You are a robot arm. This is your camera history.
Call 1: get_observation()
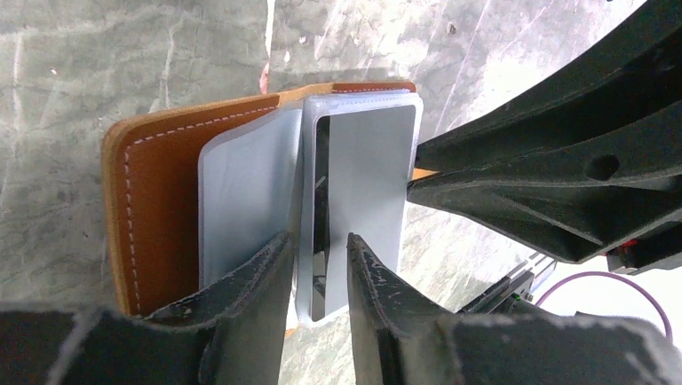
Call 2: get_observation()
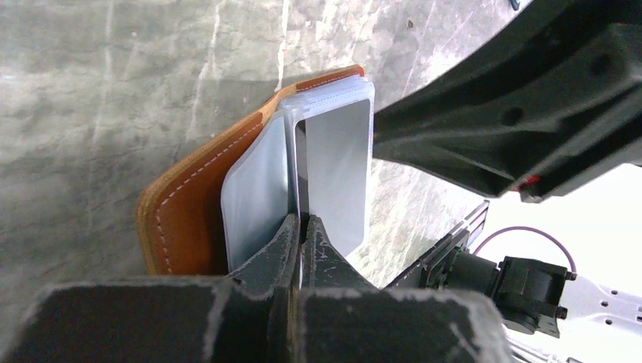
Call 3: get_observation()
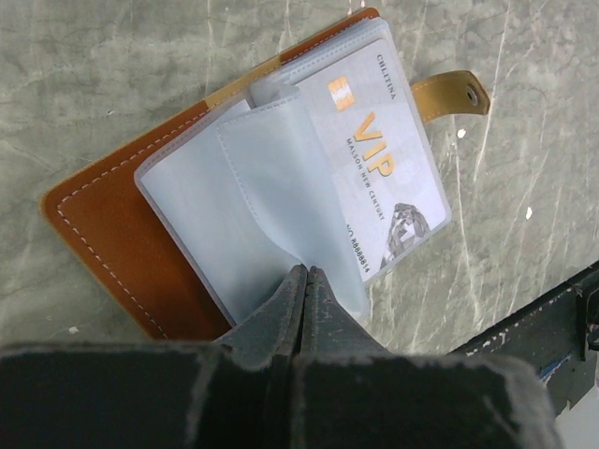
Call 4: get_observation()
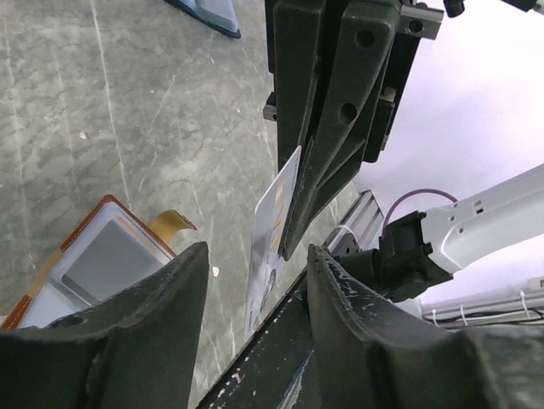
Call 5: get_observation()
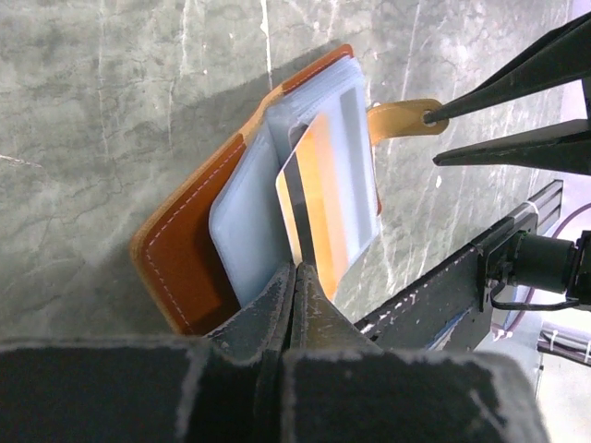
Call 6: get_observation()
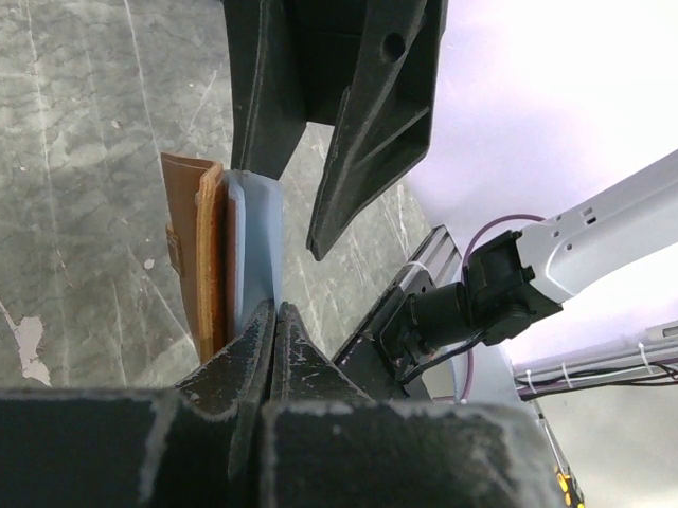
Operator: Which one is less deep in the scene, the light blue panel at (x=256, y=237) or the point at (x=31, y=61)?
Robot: The light blue panel at (x=256, y=237).
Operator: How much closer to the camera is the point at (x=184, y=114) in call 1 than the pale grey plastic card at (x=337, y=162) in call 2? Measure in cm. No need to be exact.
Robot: 5 cm.
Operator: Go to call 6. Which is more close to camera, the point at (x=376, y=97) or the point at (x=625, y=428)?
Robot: The point at (x=376, y=97).
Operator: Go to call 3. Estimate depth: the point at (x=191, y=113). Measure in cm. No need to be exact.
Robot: 14 cm.
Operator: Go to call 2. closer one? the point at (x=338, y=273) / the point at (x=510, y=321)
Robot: The point at (x=338, y=273).
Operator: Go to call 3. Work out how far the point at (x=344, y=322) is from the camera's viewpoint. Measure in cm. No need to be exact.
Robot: 9 cm.
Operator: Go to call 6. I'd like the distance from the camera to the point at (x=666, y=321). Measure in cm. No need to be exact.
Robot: 71 cm.
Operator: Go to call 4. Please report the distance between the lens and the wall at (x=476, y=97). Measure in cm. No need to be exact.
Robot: 63 cm.
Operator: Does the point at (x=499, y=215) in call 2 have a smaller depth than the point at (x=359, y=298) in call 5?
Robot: No.
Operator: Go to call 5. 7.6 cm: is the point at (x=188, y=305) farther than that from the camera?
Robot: Yes.
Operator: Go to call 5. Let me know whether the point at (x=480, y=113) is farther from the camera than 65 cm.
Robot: No.
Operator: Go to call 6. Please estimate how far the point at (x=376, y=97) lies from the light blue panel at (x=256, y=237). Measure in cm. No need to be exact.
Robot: 7 cm.
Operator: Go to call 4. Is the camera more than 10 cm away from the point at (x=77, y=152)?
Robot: Yes.
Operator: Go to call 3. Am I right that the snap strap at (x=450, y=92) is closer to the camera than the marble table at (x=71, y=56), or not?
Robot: No.
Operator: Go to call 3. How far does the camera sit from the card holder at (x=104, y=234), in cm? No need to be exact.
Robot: 13 cm.
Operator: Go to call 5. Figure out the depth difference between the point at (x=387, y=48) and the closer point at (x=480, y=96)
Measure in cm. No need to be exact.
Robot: 6 cm.
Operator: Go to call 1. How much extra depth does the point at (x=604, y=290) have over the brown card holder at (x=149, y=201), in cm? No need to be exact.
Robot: 53 cm.
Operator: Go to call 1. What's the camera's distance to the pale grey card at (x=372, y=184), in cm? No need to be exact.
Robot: 16 cm.
